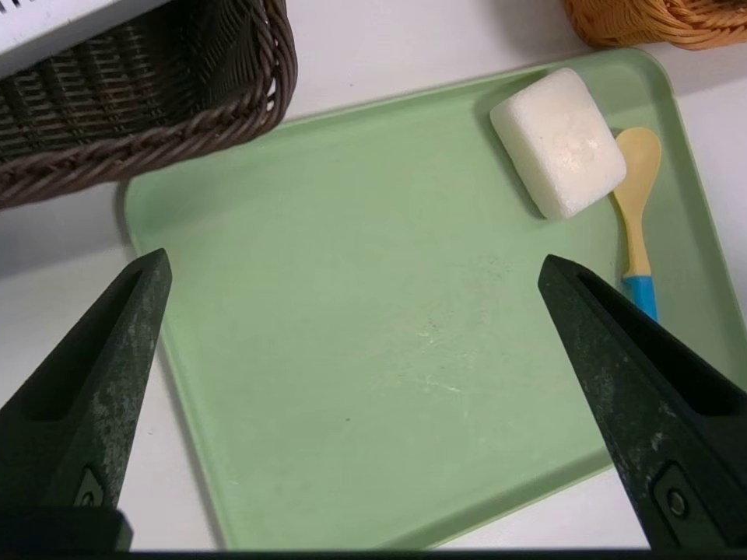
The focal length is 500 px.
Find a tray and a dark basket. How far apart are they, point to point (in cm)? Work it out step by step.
Tray: at (323, 351), depth ≈ 30.3 cm
Dark basket: at (51, 156), depth ≈ 18.6 cm
Offset across the image ≈ 13.6 cm
Depth offset = 30.3 − 18.6 = 11.7 cm
Distance = √(offset across the image² + depth offset²) = √(13.6² + 11.7²) = 17.9 cm
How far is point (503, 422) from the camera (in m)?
0.323
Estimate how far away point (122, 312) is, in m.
0.098
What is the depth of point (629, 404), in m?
0.087
